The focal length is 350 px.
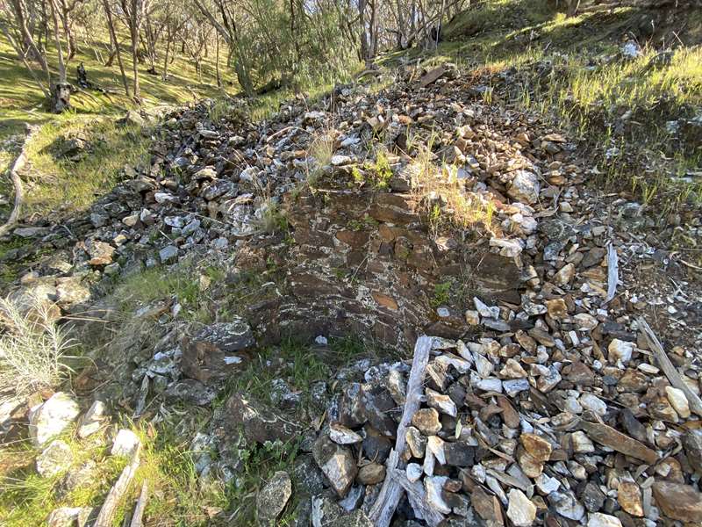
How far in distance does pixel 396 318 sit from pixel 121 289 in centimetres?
298

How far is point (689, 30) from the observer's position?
192 inches

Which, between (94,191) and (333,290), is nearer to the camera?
(333,290)

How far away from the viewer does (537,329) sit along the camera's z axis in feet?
7.05

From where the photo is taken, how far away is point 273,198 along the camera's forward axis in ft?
11.3

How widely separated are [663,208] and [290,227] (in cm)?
280

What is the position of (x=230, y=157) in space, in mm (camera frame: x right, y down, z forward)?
(-1658, -1453, 4797)

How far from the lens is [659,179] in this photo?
2.43 m

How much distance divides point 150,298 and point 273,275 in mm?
1391

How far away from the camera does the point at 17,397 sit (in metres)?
2.81

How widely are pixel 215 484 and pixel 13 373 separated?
2.00 metres

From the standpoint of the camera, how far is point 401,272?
2.74m

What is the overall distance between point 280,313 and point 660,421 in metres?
2.62

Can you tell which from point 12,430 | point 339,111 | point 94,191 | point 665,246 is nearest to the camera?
point 665,246

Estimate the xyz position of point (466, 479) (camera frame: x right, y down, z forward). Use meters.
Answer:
(0.58, 1.09, 1.77)

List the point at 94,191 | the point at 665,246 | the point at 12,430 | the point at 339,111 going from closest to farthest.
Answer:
the point at 665,246, the point at 12,430, the point at 339,111, the point at 94,191

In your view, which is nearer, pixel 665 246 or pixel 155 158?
pixel 665 246

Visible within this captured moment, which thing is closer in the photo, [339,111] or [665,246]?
[665,246]

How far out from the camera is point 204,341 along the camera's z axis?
2857 mm

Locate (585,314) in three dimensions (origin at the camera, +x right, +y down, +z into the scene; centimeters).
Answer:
(141, 31, 210)

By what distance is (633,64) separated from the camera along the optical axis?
12.3 feet

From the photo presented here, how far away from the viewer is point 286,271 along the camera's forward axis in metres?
3.21

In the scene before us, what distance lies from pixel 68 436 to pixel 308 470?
1.85 metres
